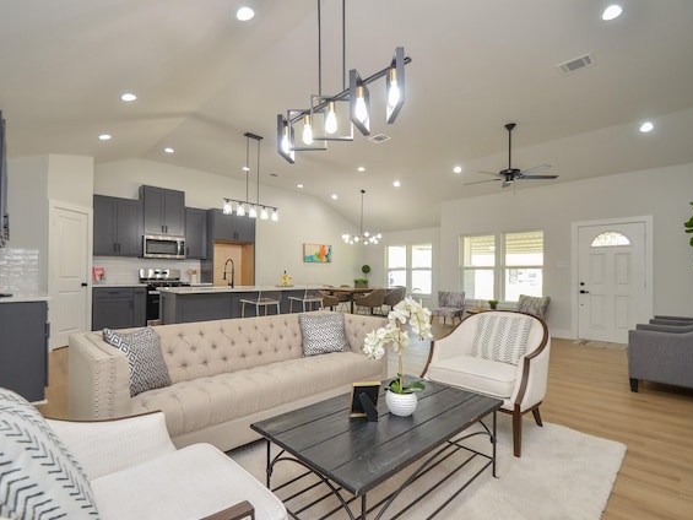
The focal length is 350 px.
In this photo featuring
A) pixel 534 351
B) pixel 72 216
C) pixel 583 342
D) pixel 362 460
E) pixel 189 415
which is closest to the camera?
pixel 362 460

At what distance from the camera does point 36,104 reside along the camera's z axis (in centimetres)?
298

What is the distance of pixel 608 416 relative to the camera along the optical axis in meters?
3.02

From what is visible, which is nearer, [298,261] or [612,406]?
[612,406]

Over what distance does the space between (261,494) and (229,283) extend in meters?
6.91

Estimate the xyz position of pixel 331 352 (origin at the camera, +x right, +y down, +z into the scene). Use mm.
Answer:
(-142, 855, 3205)

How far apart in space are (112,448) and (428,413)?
1481mm

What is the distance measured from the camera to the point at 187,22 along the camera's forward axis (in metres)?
2.50

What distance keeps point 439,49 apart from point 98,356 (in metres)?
3.60

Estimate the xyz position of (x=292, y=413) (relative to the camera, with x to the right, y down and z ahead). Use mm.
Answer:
(-287, 809, 1818)

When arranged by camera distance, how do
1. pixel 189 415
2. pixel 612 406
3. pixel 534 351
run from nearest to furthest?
pixel 189 415
pixel 534 351
pixel 612 406

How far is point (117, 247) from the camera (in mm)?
5949

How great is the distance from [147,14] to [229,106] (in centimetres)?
225

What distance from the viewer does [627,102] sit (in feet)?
14.0

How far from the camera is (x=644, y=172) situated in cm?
573

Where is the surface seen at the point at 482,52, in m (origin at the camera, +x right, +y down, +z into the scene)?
(1.26, -1.93, 3.29)

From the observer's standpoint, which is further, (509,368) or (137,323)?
(137,323)

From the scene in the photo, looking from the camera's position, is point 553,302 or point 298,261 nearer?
point 553,302

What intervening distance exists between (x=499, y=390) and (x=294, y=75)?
3.54 m

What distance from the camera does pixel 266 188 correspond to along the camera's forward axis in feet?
27.9

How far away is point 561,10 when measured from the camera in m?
2.81

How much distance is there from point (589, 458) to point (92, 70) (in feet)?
14.9

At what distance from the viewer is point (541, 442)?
8.29 ft
